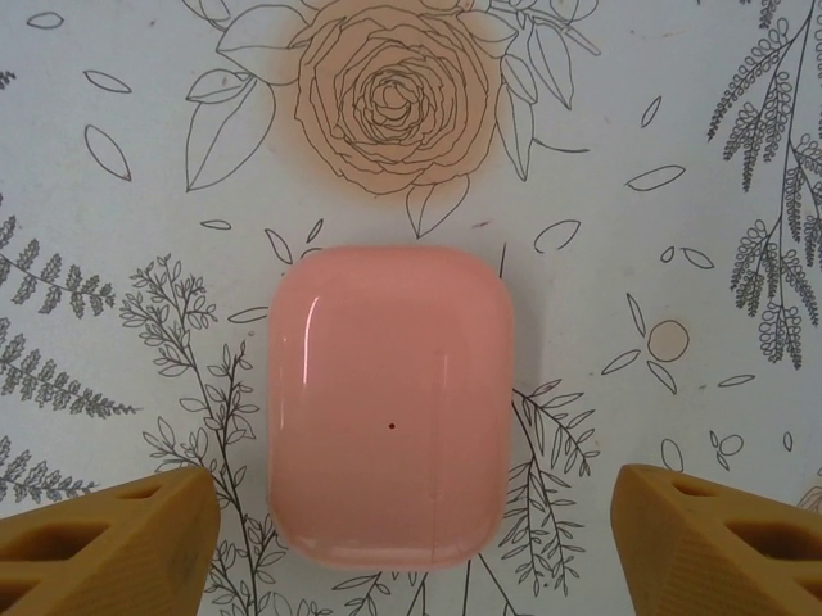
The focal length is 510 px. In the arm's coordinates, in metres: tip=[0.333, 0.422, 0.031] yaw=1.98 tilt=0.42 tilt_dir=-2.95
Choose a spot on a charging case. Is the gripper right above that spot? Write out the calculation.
Charging case: pixel (388, 404)
Going straight down, the gripper lands at: (415, 491)
Offset right in the picture: about -0.005 m
Offset up in the picture: about 0.019 m
Picture right, in the arm's axes = (cos(yaw), sin(yaw)) = (cos(1.98), sin(1.98)) = (-0.398, 0.917)
Picture up, in the arm's axes = (-sin(yaw), cos(yaw)) = (-0.917, -0.398)
Move = offset right * picture right + offset up * picture up = -0.005 * (-0.398, 0.917) + 0.019 * (-0.917, -0.398) = (-0.015, -0.012) m
Target = tip + move = (0.333, 0.422) + (-0.015, -0.012) = (0.318, 0.410) m
Distance to move = sqrt((-0.015)^2 + (-0.012)^2) = 0.019 m
Lined up (within 0.02 m)? 0.019 < 0.02, so yes
